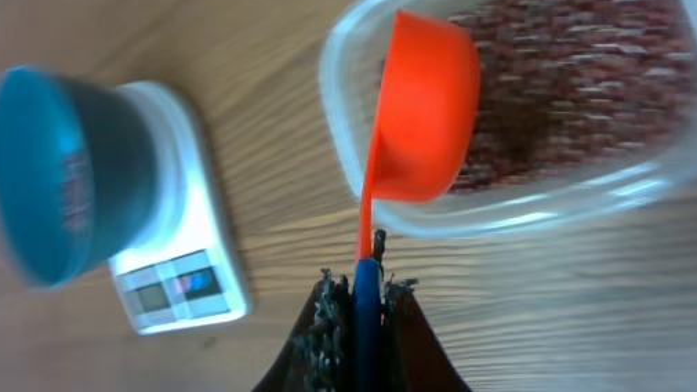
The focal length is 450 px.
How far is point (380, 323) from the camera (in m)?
0.078
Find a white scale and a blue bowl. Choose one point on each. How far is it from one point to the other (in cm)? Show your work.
White scale: pixel (177, 273), depth ≈ 38.4 cm
Blue bowl: pixel (42, 185), depth ≈ 39.9 cm
Difference in the image plane ≈ 14.9 cm
Depth difference = 39.9 − 38.4 = 1.5 cm
Straight-line distance = √(difference in the image plane² + depth difference²) = √(14.9² + 1.5²) = 15.0 cm
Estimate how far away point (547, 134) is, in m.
0.212
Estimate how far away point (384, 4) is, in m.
0.203
